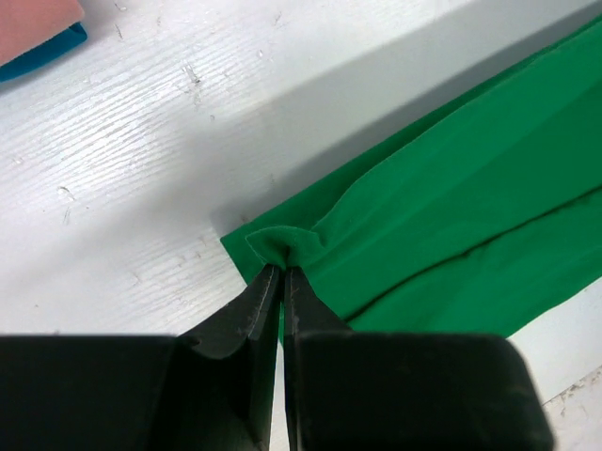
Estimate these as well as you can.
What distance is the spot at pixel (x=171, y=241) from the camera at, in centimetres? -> roughly 23.0 centimetres
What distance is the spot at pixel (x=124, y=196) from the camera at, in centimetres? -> roughly 21.5 centimetres
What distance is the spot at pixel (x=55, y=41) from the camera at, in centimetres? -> roughly 17.8 centimetres
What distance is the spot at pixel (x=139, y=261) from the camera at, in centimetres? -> roughly 22.8 centimetres
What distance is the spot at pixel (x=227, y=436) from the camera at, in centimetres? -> roughly 5.2 centimetres
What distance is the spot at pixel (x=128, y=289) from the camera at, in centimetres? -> roughly 23.0 centimetres
